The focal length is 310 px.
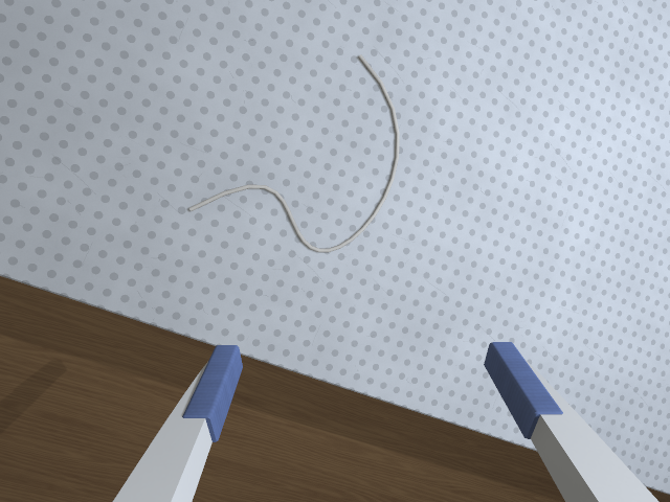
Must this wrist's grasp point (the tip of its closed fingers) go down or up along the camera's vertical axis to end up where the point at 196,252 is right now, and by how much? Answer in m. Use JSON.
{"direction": "up", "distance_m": 0.038}

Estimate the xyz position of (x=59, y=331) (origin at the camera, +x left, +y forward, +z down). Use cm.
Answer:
(70.7, 80.6, 20.5)

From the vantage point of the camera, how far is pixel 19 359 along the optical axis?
31.24 inches

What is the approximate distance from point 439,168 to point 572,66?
183 millimetres

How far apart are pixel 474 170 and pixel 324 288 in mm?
188

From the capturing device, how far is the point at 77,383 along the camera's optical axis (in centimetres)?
81.8

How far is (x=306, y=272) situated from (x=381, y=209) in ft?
0.301

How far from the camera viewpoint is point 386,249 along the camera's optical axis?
0.298 metres

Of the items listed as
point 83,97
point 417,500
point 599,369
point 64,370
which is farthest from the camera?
point 417,500

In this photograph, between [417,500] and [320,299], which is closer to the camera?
[320,299]

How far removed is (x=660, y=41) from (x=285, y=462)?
1.140 metres

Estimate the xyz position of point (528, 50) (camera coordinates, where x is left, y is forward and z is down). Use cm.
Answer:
(-19.4, 31.6, -20.1)

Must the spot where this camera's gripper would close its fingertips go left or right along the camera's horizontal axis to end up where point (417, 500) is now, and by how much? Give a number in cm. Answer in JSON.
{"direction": "right", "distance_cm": 24.9}

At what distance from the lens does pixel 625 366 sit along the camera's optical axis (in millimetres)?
350

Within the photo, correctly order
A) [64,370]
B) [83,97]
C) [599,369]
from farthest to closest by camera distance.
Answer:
[64,370]
[599,369]
[83,97]

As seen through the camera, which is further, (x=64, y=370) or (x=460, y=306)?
(x=64, y=370)

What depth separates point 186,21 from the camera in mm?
261

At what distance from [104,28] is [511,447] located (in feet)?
4.540

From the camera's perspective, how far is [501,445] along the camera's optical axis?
103.9cm

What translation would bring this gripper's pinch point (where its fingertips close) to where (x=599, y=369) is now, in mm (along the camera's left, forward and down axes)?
(-279, 226, 91)

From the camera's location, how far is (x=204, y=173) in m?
0.268

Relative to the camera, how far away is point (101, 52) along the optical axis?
9.90 inches

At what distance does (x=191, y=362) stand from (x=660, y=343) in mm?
939

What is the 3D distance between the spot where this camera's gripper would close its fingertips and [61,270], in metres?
0.267

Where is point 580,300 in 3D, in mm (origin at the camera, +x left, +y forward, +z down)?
(-263, 337, 53)

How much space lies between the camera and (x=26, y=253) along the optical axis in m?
0.248
